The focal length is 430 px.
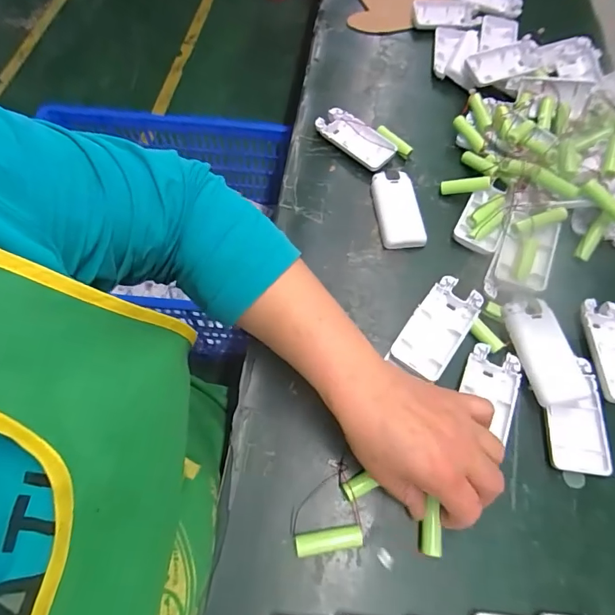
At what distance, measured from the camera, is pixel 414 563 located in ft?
1.09

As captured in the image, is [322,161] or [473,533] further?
[322,161]

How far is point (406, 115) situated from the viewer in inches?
19.68

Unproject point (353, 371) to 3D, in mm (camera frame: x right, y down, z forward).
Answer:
(31, 42, 294)

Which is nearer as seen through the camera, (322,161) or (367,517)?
(367,517)

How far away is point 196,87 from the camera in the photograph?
1922 millimetres

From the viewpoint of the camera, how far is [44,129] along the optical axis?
0.24 metres

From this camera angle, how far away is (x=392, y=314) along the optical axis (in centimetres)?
40.4

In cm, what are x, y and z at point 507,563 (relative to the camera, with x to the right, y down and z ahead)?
(14.9, 19.0, 33.5)

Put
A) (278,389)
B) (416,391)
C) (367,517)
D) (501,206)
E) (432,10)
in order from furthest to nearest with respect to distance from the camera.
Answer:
(432,10), (501,206), (278,389), (367,517), (416,391)

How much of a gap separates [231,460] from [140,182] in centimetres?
22.6

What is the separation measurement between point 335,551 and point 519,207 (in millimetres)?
354

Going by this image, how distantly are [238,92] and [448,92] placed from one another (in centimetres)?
166.3

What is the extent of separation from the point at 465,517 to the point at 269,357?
0.19 metres

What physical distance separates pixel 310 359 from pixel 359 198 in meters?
0.23

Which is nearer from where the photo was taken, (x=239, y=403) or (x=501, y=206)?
(x=239, y=403)

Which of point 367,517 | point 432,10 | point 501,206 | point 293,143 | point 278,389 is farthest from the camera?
point 432,10

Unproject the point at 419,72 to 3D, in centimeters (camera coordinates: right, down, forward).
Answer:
(14.2, -30.0, 52.6)

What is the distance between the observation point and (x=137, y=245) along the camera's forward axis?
28.5 cm

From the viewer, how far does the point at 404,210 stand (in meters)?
0.44

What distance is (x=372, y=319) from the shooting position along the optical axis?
1.320ft

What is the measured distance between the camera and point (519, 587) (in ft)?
1.07

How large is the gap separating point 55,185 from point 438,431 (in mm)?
281
